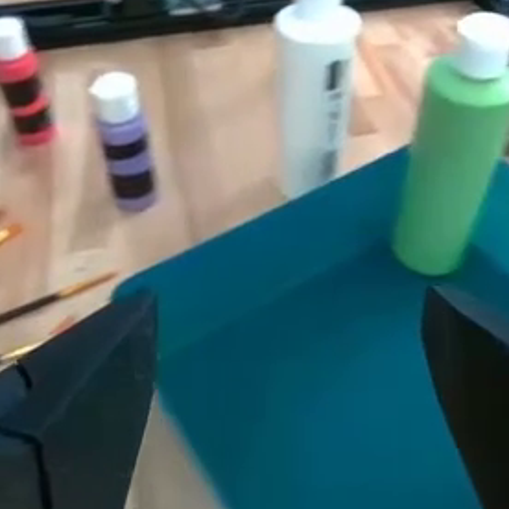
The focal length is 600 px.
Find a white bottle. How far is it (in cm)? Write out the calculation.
Pixel: (318, 24)
Edge pixels: (278, 81), (351, 77)
Apparent size = √((351 - 278)² + (81 - 77)²) = 73 px
Physical size ≈ 4.5 cm
Distance = focal length × physical size / apparent size = 600 × 4.5 / 73 = 37.0 cm
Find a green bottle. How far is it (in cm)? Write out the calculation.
Pixel: (474, 83)
Edge pixels: (415, 131), (500, 155)
Apparent size = √((500 - 415)² + (155 - 131)²) = 88 px
Physical size ≈ 4.7 cm
Distance = focal length × physical size / apparent size = 600 × 4.7 / 88 = 32.0 cm
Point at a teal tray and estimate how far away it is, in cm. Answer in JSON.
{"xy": [294, 378], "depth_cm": 34.2}
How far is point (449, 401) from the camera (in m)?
0.097
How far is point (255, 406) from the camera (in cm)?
33.1
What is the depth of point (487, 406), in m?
0.084
